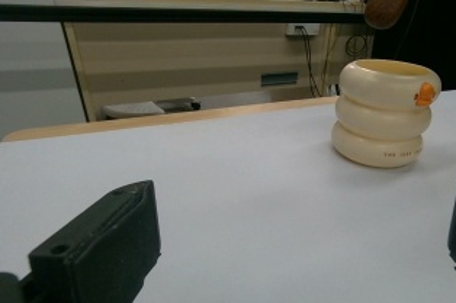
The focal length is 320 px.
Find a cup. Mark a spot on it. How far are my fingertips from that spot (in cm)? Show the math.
Where the fingertips would meet: pixel (297, 192), depth ~ 11.2 cm
Cup: pixel (385, 112), depth ~ 31.2 cm
Forward = object depth - fingertip depth = 31.2 - 11.2 = 20.0 cm
Right of the fingertips ~ 10.7 cm
Down from the fingertips ~ -6.7 cm
Straight-line distance = sqrt(forward**2 + right**2 + down**2) = sqrt(20.0**2 + 10.7**2 + (-6.7)**2) = 23.7 cm
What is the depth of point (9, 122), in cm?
116.3
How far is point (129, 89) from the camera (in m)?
1.343
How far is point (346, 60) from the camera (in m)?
1.751
